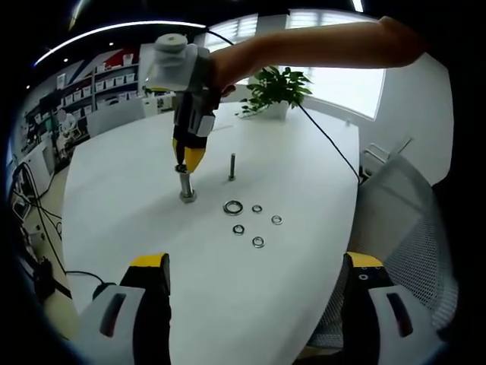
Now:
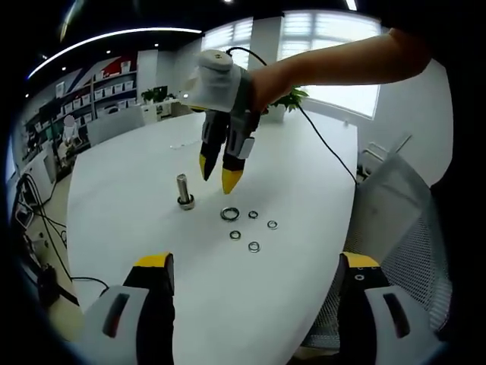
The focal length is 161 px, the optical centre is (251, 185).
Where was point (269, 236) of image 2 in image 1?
[274, 231]
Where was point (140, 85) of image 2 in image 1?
[141, 78]
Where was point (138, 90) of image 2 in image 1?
[139, 82]
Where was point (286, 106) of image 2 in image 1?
[289, 103]
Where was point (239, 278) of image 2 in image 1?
[243, 275]
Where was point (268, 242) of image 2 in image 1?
[272, 237]
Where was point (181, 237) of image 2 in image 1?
[181, 231]
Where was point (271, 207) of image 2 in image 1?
[275, 202]
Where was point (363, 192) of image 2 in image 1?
[366, 191]
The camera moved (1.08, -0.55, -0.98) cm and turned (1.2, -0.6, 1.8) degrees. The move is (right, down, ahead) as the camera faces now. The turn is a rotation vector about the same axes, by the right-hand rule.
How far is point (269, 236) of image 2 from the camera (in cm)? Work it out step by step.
Match in image 1: (274, 231)
Lens distortion: small
Without the rotation = (274, 231) rotated by (-1.2, 0.6, -1.8) degrees = (277, 234)
Shift in x = 277 - 269 = 8 px, too small to triangulate
Depth by eye: about 25.5 cm
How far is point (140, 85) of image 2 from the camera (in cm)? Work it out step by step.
Match in image 1: (141, 78)
Lens distortion: too large to triangulate
Depth by eye: about 286.0 cm
